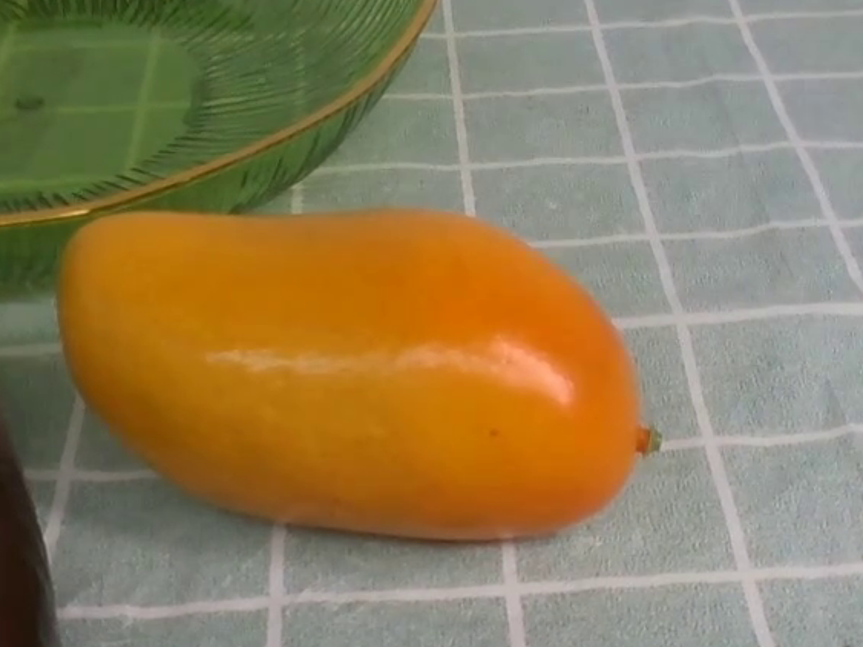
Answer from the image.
<question>How long is the mango at (350, 374), measured along its longest visible side?</question>
<answer>11.0 cm.</answer>
<question>In the real world, how wide is the mango at (350, 374)?</question>
<answer>6.3 cm.</answer>
<question>How much distance separates the camera from the mango at (350, 374)?</question>
<answer>25.4 cm.</answer>
